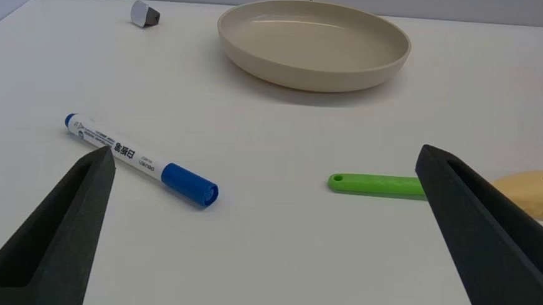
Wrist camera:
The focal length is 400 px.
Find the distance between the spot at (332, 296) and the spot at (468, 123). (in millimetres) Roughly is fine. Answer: Somewhere around 248mm.
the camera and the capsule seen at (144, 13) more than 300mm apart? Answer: yes
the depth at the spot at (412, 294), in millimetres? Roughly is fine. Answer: I'd say 226mm.
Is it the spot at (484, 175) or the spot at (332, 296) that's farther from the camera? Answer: That's the spot at (484, 175).
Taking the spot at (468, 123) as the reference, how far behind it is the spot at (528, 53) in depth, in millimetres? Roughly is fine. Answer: Depth difference is 165mm.
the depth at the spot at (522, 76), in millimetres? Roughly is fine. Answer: About 489mm.
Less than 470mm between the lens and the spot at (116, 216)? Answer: yes
